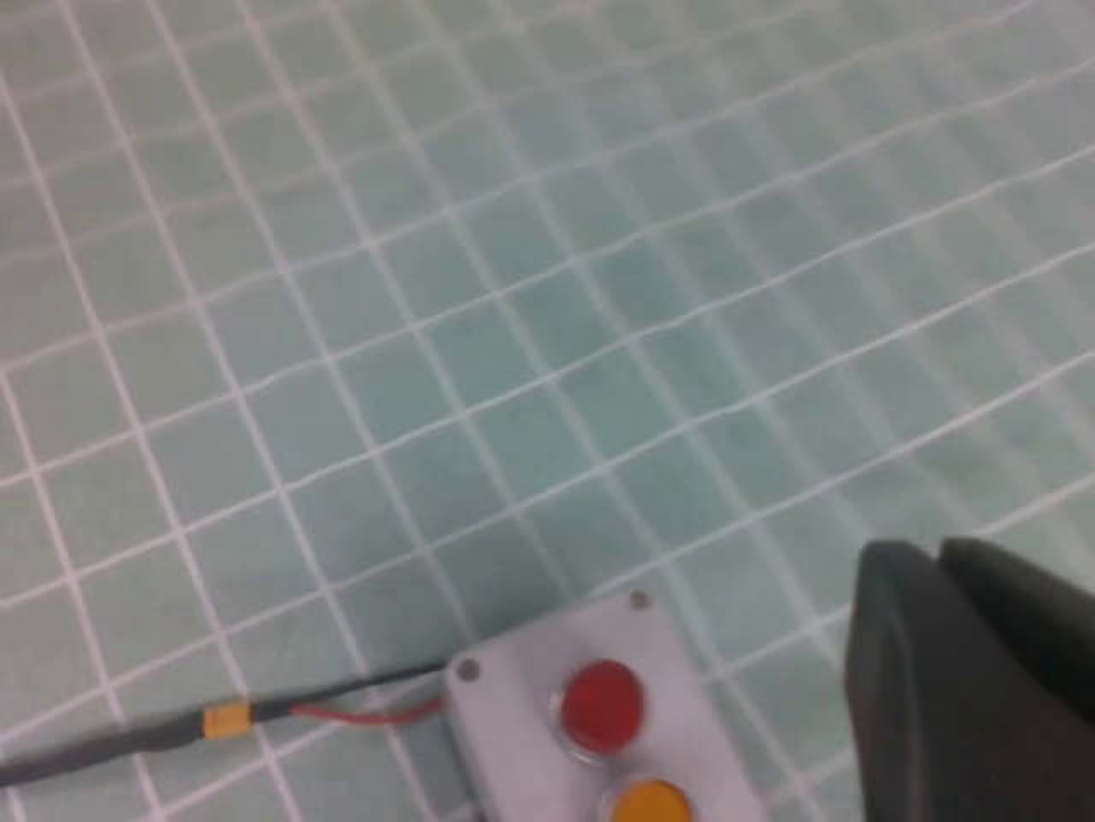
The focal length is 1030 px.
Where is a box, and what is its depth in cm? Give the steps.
Pixel: (565, 702)
Edges: (479, 789), (706, 698)
Size in the image = sqrt((706 - 479)^2 + (789 - 698)^2) = 245 px
Physical size ≈ 8.0 cm
Depth = focal length * physical size / size in the image = 1030 * 8.0 / 245 = 33.6 cm
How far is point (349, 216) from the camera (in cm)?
48.9
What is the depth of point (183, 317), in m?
0.452
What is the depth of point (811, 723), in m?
0.394
